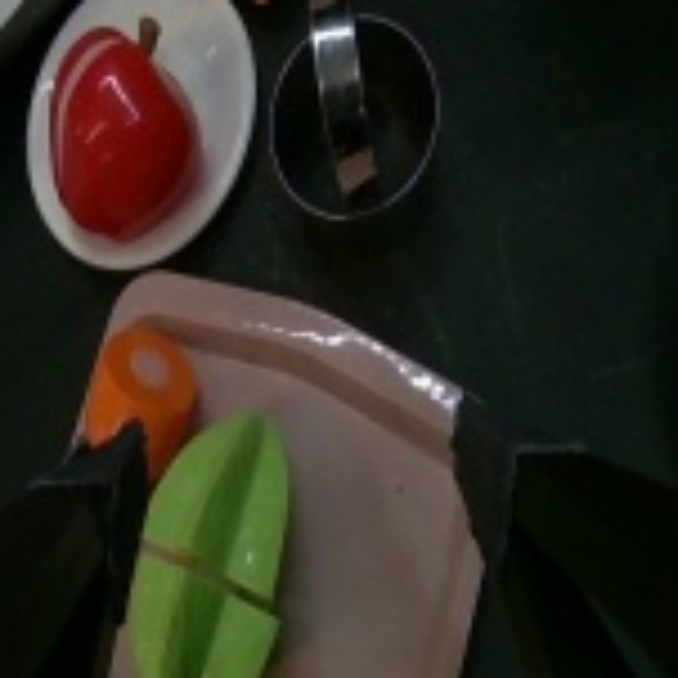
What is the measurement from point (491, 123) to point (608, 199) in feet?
0.156

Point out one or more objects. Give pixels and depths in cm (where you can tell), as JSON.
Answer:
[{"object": "green vegetable", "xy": [213, 563], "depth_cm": 22.3}, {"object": "plate", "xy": [213, 60], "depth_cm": 29.2}, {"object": "carrot", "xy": [141, 374], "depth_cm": 25.0}, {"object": "pink board", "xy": [370, 644], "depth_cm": 24.4}, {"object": "metal ring", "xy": [343, 105]}]

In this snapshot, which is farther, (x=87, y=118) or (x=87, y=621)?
(x=87, y=118)

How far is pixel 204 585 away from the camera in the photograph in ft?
0.724

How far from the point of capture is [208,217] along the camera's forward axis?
27.7 centimetres

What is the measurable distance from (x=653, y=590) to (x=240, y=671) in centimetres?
16.2

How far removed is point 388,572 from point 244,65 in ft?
0.526

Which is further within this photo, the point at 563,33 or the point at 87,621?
the point at 563,33

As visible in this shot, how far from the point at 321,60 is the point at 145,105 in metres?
0.074

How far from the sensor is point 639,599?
90 millimetres

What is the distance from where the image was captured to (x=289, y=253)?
28.1 cm

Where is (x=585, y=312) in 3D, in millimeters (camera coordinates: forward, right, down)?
(258, 86, -7)

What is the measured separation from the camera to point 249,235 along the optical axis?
0.935 ft

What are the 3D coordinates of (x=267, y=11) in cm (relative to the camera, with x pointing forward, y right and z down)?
(30.3, -3.1, -10.6)

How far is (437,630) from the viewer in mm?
240

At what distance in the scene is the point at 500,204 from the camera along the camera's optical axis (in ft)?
0.890

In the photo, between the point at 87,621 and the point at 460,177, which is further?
the point at 460,177

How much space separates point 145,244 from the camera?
280 millimetres
